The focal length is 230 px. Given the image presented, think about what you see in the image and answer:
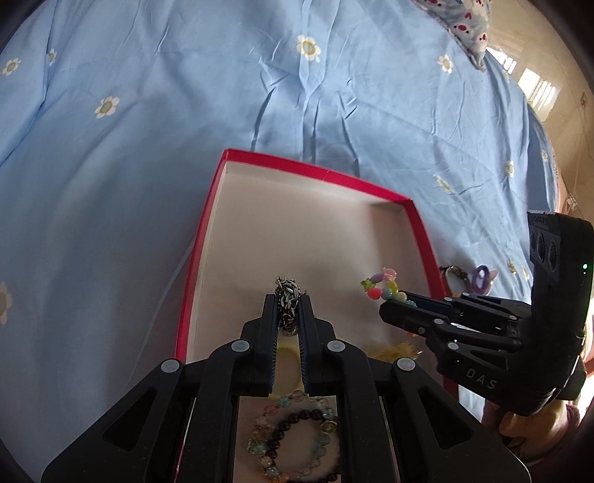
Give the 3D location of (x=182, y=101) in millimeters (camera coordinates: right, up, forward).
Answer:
(-150, 206, 259)

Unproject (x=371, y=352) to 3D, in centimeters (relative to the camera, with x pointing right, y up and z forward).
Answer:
(6.5, -8.2, 15.3)

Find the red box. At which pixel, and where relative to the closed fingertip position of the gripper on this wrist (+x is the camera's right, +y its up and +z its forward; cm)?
(208, 230), offset (-5.5, 4.4, 2.6)

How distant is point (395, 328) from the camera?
6.64 inches

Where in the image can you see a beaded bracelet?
(293,438)

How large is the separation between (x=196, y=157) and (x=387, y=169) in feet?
0.83

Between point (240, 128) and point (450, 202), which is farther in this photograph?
point (450, 202)

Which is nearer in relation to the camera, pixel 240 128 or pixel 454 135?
pixel 240 128

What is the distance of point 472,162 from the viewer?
0.36 metres

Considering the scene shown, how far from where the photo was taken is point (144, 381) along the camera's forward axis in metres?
0.06

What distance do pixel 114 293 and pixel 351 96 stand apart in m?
0.40

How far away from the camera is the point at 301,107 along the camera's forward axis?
0.992 feet

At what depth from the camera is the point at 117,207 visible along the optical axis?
16.7 centimetres

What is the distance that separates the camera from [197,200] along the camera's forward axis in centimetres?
19.3

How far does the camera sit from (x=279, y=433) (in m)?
0.10

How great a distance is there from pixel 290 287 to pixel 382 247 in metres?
0.13

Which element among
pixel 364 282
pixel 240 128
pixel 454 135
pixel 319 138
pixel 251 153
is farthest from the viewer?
pixel 454 135

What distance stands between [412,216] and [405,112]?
248 millimetres

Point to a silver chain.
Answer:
[287,297]

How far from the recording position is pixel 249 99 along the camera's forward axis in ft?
0.91
